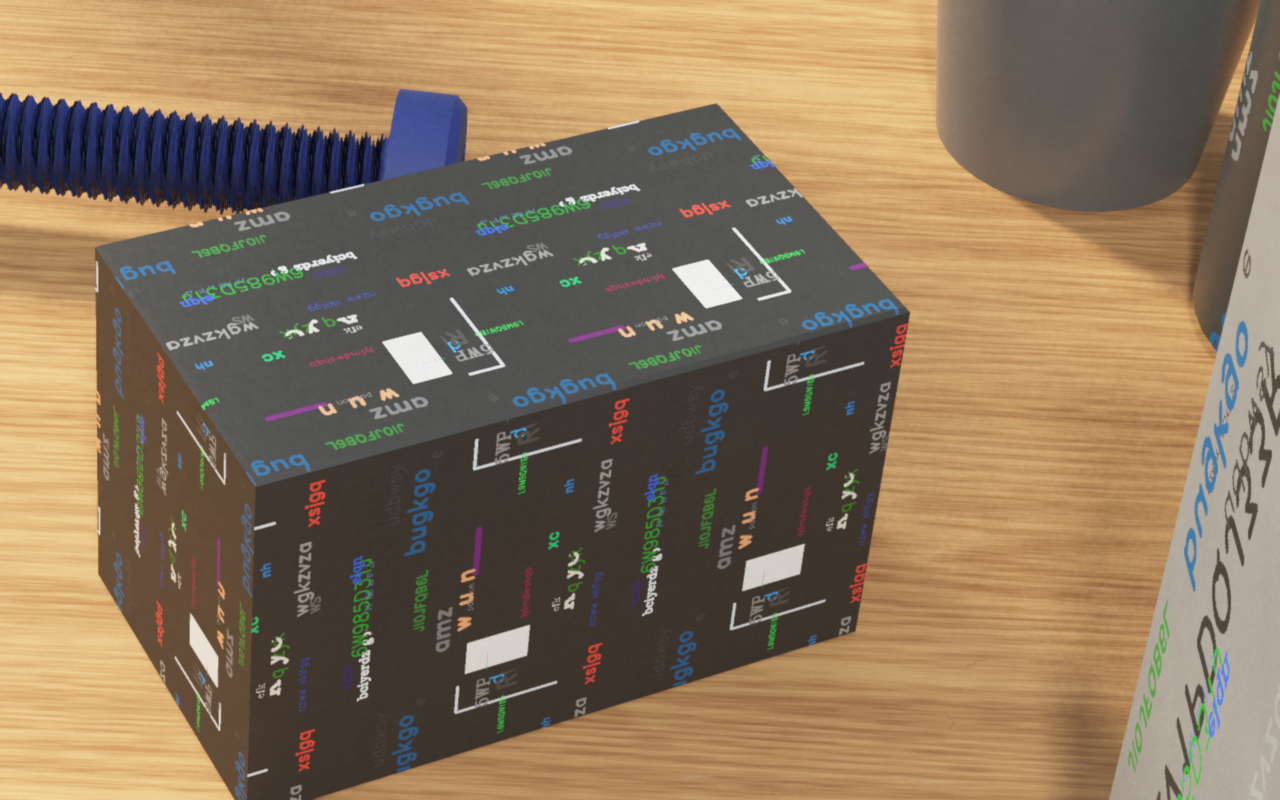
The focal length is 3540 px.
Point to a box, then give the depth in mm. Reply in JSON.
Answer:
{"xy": [486, 447], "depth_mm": 563}

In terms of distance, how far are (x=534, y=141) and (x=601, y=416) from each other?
0.19m

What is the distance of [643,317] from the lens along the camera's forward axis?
23.01 inches

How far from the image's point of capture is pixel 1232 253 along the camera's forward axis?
693 mm

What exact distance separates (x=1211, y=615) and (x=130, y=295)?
0.640ft

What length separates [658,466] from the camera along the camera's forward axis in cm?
58.6

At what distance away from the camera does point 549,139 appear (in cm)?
75.3

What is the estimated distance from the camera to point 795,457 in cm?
60.2

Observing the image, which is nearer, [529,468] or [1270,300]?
[1270,300]

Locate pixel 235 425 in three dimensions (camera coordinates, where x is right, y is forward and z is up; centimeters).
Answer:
(-6.3, 55.3, -0.4)

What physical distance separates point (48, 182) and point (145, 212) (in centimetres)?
2.7

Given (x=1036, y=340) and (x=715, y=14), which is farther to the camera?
(x=715, y=14)

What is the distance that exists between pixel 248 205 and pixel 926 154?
153 mm

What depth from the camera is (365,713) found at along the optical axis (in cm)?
58.7

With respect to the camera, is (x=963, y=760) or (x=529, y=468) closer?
(x=529, y=468)

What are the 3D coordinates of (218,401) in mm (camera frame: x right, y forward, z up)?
(-66, 558, 0)

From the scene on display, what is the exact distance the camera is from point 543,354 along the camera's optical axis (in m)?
0.57

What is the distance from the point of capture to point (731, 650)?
24.59 inches
